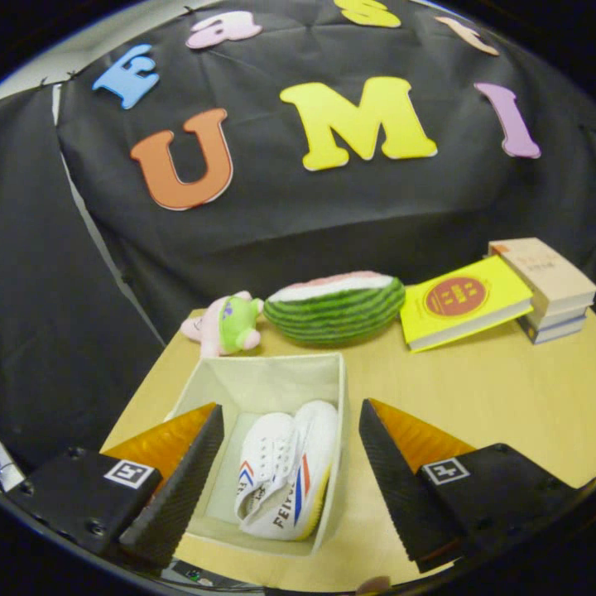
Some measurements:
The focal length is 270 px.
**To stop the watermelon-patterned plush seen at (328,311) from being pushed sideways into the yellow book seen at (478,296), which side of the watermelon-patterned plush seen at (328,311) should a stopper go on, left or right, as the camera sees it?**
Right

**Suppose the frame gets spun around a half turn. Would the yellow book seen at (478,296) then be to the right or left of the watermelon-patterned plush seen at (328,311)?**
Left

